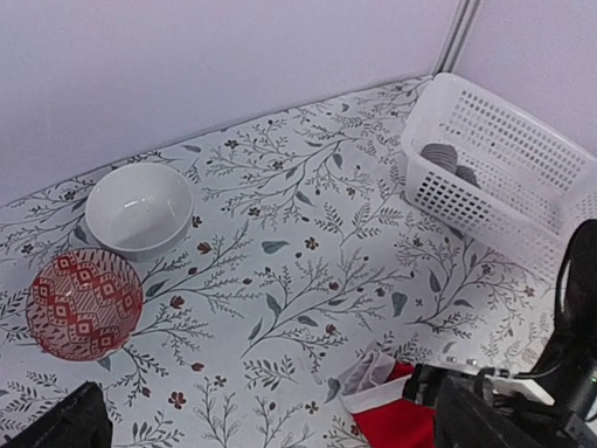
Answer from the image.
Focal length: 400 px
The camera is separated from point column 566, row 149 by 559 mm.
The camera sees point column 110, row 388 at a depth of 334 mm.
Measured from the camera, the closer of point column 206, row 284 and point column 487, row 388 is point column 487, row 388.
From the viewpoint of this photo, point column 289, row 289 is 436 mm away.
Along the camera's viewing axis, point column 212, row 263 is 438 mm out.
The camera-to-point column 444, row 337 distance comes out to 429 mm.
